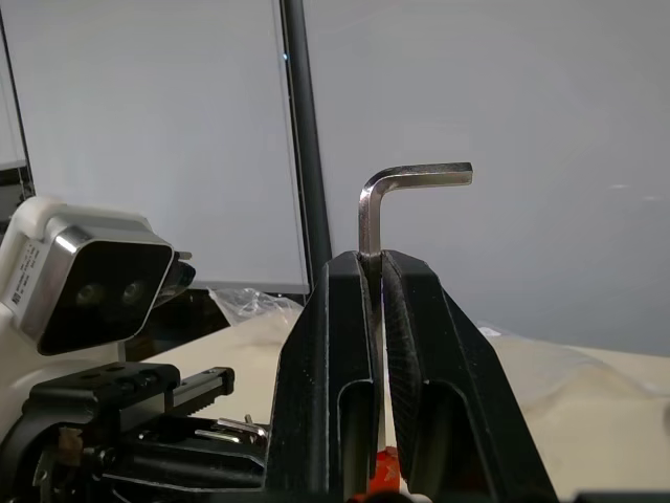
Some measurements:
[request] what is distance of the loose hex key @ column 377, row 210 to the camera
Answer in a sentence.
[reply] The camera is 9.3 centimetres from the loose hex key @ column 377, row 210.
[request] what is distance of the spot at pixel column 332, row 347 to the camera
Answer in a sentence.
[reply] The camera is 6.4 centimetres from the spot at pixel column 332, row 347.
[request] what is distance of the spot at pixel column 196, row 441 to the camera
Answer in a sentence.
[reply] The camera is 11.7 centimetres from the spot at pixel column 196, row 441.
